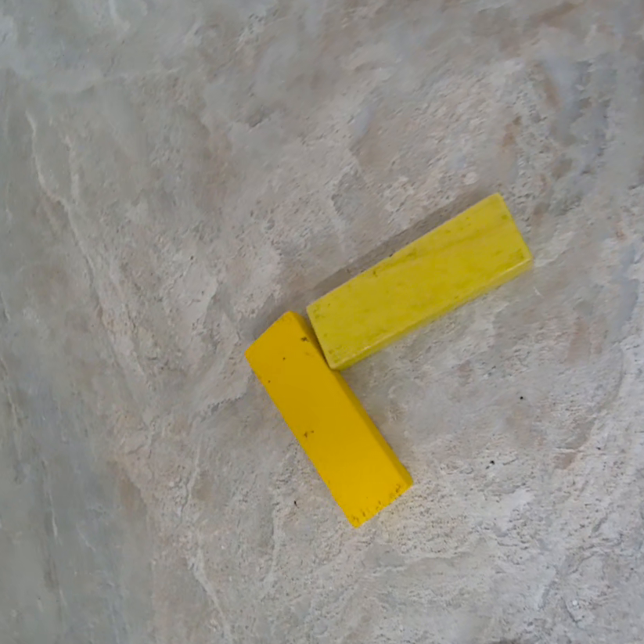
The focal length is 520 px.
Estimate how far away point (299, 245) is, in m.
0.24
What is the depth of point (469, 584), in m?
0.21
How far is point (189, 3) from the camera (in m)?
0.27
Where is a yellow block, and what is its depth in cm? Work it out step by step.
Pixel: (363, 474)
Opposite edges: (266, 331), (385, 506)
Apparent size = √((385 − 266)² + (506 − 331)²) = 212 px
True size ≈ 8.7 cm
Depth = focal length × true size / apparent size = 520 × 8.7 / 212 = 21.3 cm
